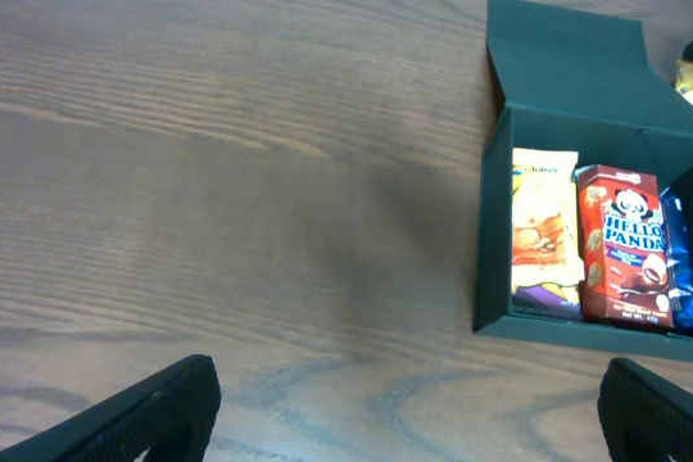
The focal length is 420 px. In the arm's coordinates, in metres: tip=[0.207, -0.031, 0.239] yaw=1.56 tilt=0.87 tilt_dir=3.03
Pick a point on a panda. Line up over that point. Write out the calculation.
Panda: at (629, 205)
Spot straight below the gripper: (367, 403)
Gap right in the picture ≈ 0.219 m
Gap up in the picture ≈ 0.159 m
Picture right, in the arm's axes = (cos(yaw), sin(yaw)) = (cos(1.56), sin(1.56)) = (0.011, 1.000)
Picture up, in the arm's axes = (-sin(yaw), cos(yaw)) = (-1.000, 0.011)
Move = gap right × picture right + gap up × picture up = 0.219 × (0.011, 1.000) + 0.159 × (-1.000, 0.011) = (-0.157, 0.221) m
Goal = tip + move = (0.207, -0.031) + (-0.157, 0.221) = (0.050, 0.190) m
Distance to move = √((-0.157)² + 0.221²) = 0.271 m
Lined up to begin with (within 0.02 m)? 0.271 ≥ 0.02, so no
